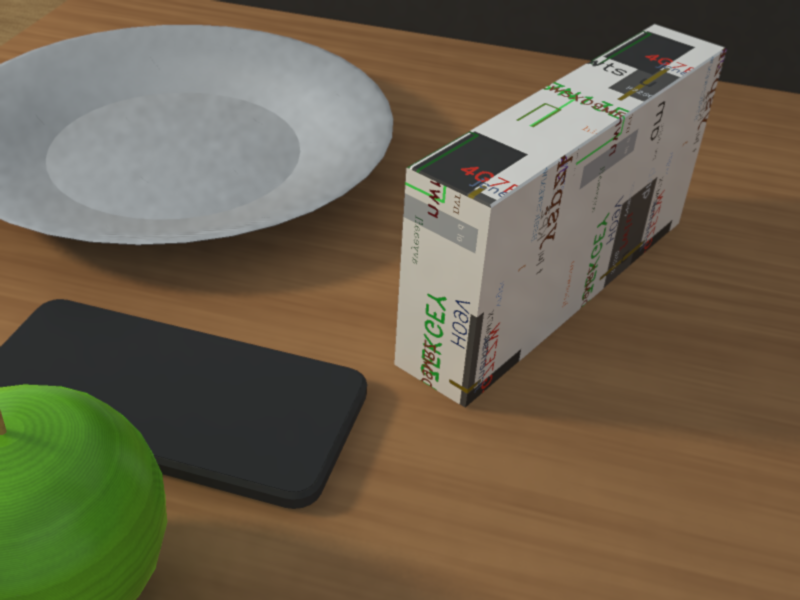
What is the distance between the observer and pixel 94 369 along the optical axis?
0.374 metres

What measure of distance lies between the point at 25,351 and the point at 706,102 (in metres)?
0.310

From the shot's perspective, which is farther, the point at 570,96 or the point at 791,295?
the point at 791,295

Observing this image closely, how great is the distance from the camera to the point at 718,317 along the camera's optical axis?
16.97 inches

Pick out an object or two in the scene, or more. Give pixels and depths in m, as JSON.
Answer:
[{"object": "plate", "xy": [181, 133], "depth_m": 0.526}, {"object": "phone", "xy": [198, 397], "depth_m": 0.365}]

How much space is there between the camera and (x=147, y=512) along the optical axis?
0.895 ft

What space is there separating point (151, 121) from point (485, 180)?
0.878ft

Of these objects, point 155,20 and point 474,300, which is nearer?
point 474,300

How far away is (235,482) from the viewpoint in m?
0.336

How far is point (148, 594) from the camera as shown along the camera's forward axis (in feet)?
1.009

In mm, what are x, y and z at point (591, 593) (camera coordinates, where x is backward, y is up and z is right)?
(-316, -95, 62)

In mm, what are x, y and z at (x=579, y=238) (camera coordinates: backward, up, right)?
(-393, 25, 72)

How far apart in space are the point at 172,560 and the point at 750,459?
8.37 inches

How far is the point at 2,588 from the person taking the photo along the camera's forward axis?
0.246 meters

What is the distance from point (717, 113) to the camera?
1.916 ft

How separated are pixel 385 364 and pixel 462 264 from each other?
0.073m

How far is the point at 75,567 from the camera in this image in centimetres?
25.3
